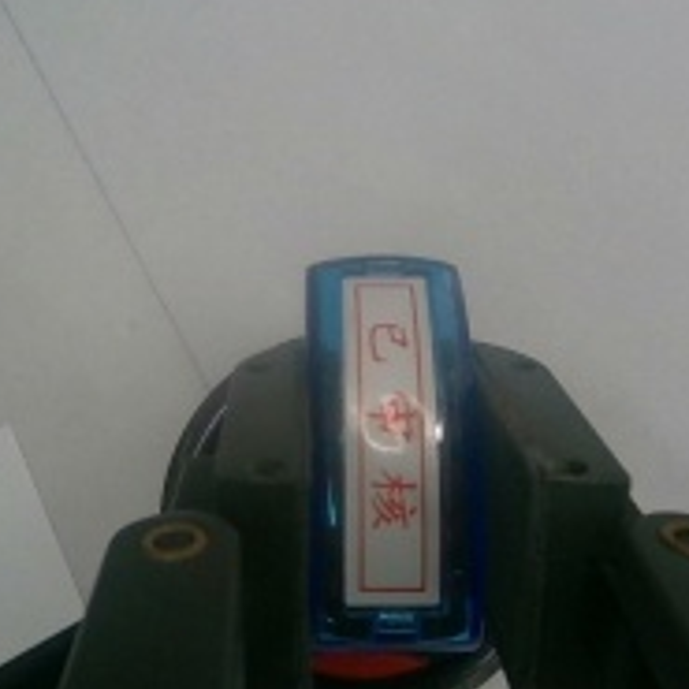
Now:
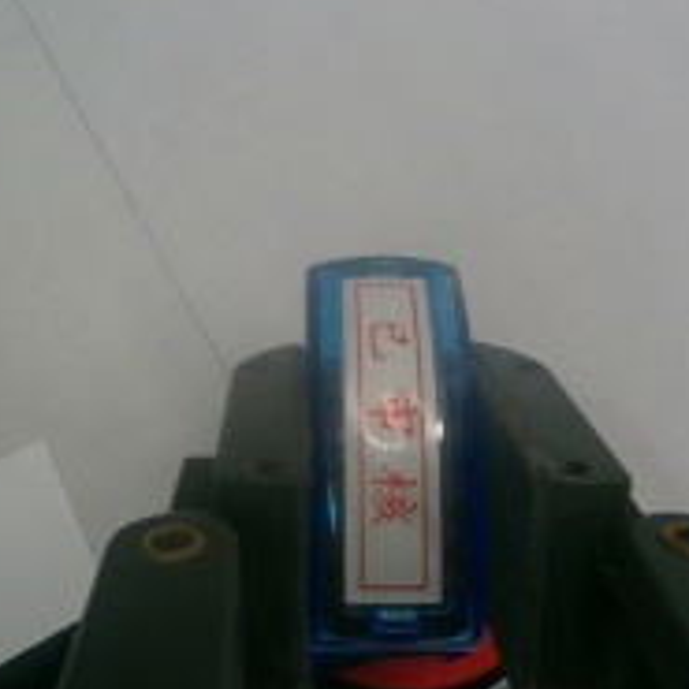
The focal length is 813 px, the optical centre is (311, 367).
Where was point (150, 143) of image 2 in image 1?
[121, 124]
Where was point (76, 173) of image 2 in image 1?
[46, 155]
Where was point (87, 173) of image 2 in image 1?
[57, 155]
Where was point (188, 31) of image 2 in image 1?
[161, 8]
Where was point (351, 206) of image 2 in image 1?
[322, 188]
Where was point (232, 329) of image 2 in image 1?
[199, 314]
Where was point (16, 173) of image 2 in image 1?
out of view
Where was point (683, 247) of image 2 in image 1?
[659, 230]
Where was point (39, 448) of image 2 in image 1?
[5, 432]
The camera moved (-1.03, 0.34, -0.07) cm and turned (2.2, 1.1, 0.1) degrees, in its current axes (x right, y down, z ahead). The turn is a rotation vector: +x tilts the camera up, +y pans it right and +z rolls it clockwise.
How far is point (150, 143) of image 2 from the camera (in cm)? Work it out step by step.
Same point in image 1: (121, 124)
Lens distortion: small
With the camera's turn undone = (121, 124) rotated by (-2.2, -1.1, -0.1) degrees = (106, 157)
Parallax in x = 106 − 150 = -44 px
Pixels from centre = 106 − 311 = -205 px
Depth = (focal length × move right − pixels from centre × move ahead) ÷ parallax = (813 × (-1.03) − (-205) × (-0.07)) ÷ (-44) = (-837.39 − 14.35) ÷ (-44) = -851.74 ÷ (-44) = 19.4 cm
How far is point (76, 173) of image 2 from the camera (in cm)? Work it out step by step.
Same point in image 1: (46, 155)
Lens distortion: small
With the camera's turn undone = (46, 155) rotated by (-2.2, -1.1, -0.1) degrees = (31, 187)
Parallax in x = 31 − 76 = -45 px
Pixels from centre = 31 − 311 = -280 px
Depth = (focal length × move right − pixels from centre × move ahead) ÷ parallax = (813 × (-1.03) − (-280) × (-0.07)) ÷ (-45) = (-837.39 − 19.6) ÷ (-45) = -856.99 ÷ (-45) = 19.0 cm
